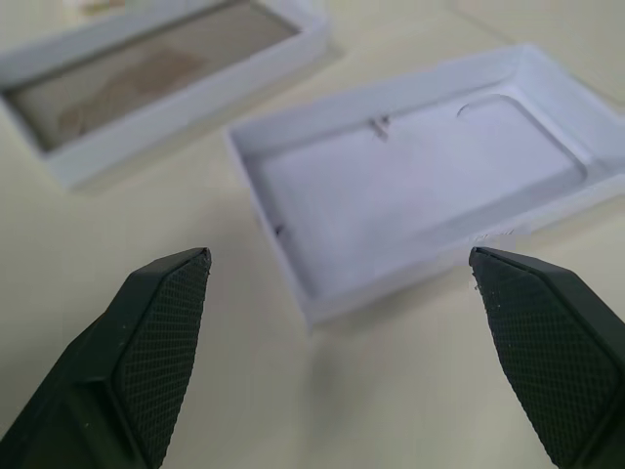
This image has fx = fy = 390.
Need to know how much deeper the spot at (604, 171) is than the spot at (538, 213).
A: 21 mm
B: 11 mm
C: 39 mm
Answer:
C
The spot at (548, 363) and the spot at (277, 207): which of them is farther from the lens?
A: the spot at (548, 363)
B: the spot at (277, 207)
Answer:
B
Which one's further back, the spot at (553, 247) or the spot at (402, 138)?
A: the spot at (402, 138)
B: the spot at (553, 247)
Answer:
A
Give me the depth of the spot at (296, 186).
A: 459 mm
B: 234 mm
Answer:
B
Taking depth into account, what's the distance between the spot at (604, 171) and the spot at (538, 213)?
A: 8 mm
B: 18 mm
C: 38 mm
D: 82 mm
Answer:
D
